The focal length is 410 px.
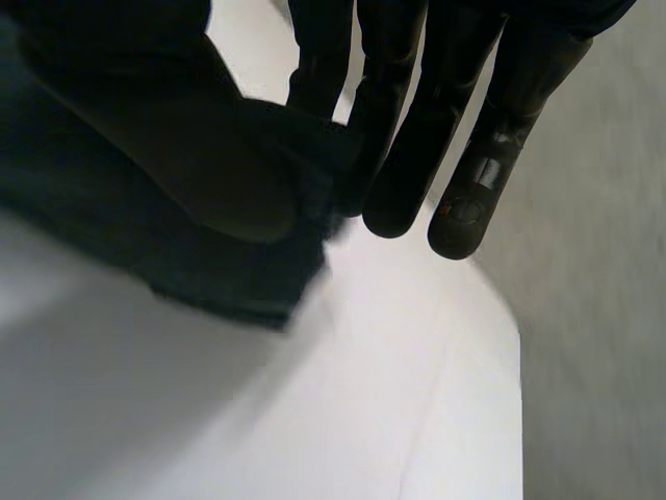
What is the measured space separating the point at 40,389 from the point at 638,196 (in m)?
0.644

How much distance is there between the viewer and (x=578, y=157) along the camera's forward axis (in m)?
0.541

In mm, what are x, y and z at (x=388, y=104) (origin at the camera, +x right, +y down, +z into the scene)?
(20, -47, 136)

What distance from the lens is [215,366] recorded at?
0.207 m

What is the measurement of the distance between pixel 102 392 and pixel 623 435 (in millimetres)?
762

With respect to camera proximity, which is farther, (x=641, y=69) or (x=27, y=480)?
(x=641, y=69)

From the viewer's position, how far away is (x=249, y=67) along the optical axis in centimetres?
43.0

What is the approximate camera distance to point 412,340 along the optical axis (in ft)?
1.189

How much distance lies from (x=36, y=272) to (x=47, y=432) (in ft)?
0.216

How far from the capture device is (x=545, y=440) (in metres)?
0.691

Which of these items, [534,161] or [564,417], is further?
[564,417]

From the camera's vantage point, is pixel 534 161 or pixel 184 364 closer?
pixel 184 364

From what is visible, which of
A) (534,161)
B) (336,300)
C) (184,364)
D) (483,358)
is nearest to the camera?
(184,364)

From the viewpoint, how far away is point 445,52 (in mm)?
117

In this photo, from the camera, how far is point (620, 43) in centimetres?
48.6

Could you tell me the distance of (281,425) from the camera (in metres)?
0.215

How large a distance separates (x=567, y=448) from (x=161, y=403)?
0.740 metres

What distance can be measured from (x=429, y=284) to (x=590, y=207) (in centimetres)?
27.9

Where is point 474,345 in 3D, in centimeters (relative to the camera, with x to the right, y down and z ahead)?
(16.2, 11.0, 45.7)

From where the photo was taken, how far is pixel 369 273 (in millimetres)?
371

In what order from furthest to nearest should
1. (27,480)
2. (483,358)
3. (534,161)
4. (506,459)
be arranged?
1. (534,161)
2. (483,358)
3. (506,459)
4. (27,480)

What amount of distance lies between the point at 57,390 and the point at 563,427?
29.65 inches

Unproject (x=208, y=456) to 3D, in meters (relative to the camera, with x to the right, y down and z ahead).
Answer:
(-0.053, 0.093, 0.179)
